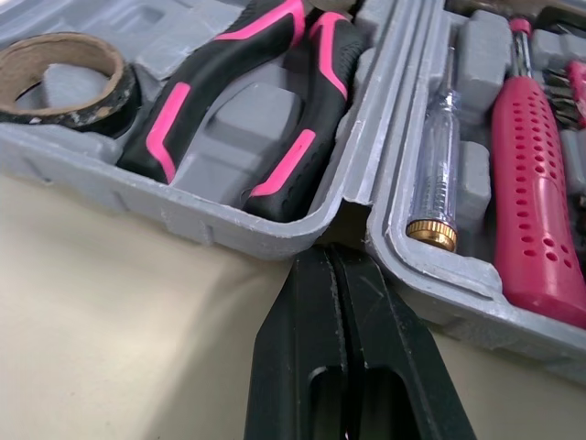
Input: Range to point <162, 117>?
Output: About 0.091 metres.
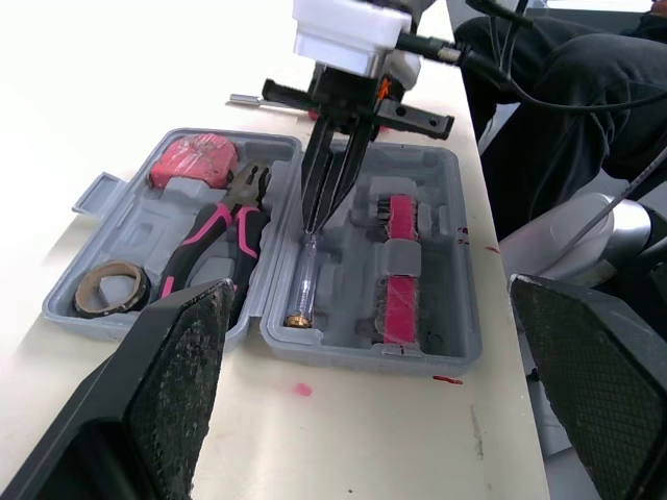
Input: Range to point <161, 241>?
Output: About 0.271 metres.
